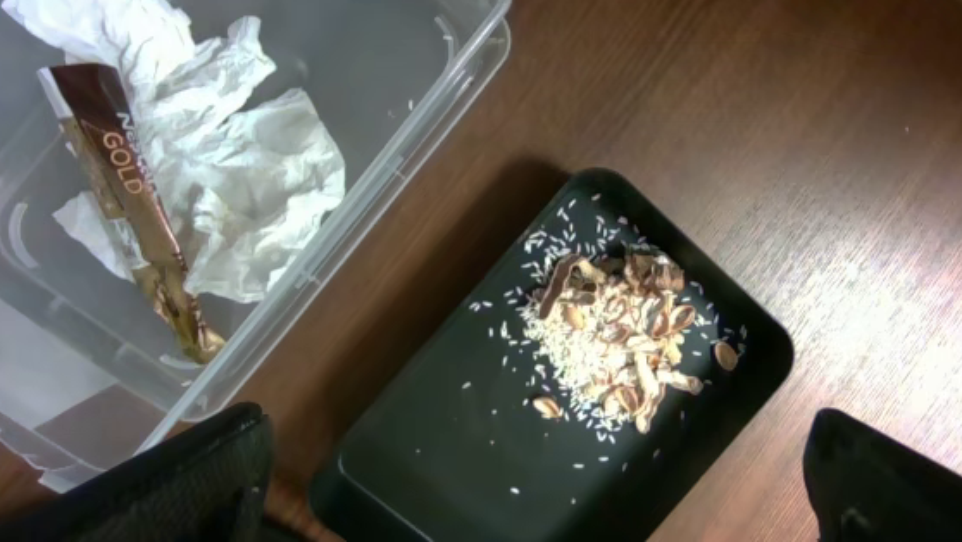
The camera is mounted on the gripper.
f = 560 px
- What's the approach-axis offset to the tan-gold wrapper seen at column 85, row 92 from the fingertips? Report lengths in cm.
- Roughly 20.7 cm.
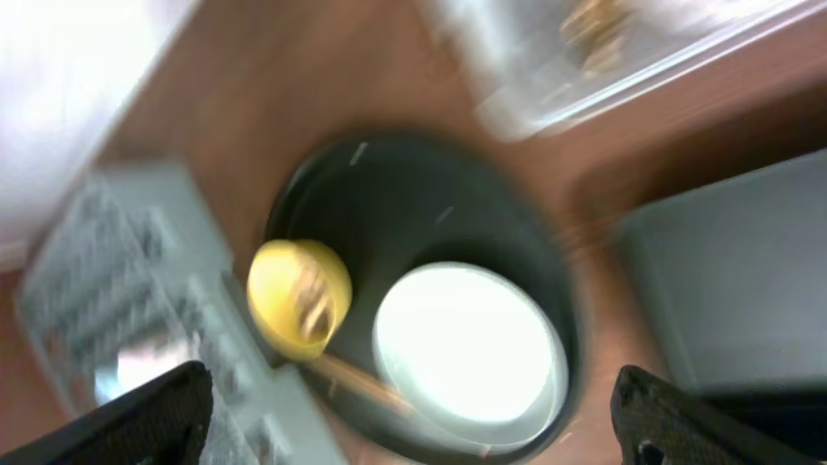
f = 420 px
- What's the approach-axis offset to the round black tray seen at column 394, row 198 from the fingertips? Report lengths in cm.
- Roughly 30.7 cm.
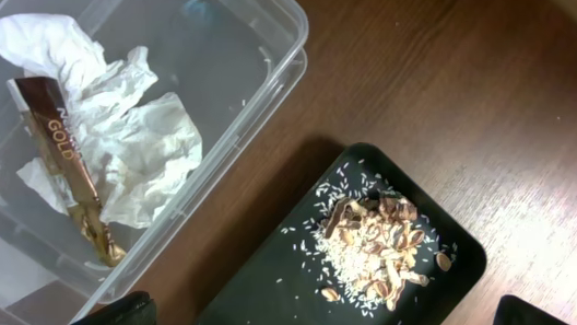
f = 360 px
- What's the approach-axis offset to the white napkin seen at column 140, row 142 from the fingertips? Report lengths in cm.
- Roughly 23.7 cm.
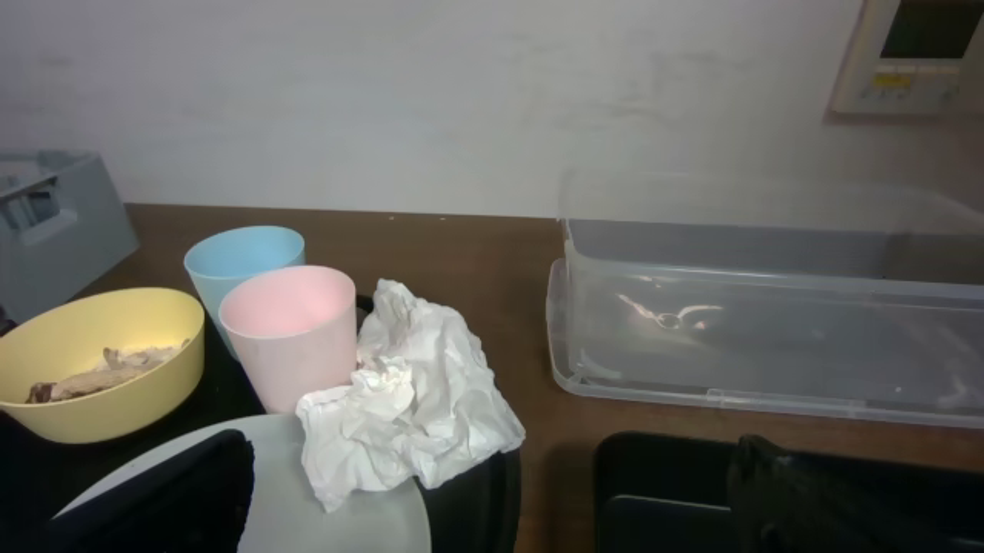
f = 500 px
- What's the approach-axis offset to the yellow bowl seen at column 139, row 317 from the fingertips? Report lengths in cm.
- Roughly 24.6 cm.
